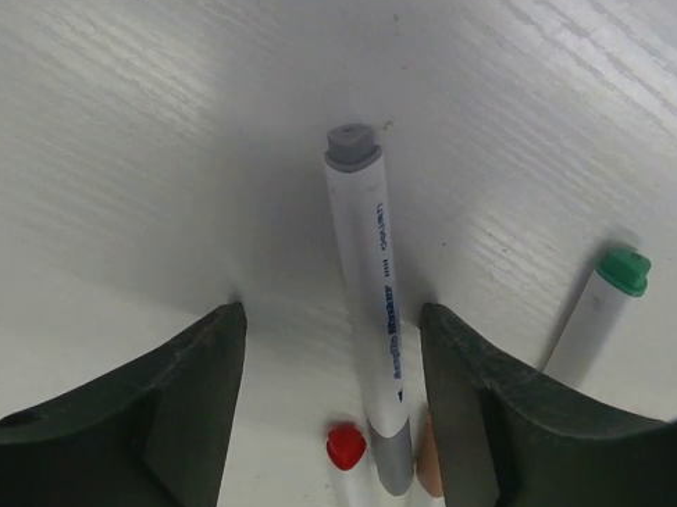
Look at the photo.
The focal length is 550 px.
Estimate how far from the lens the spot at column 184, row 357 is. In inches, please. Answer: 4.1 in.
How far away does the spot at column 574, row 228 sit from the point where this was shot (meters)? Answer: 0.131 m.
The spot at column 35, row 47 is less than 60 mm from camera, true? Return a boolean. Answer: False
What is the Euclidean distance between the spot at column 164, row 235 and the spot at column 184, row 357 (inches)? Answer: 1.7 in.
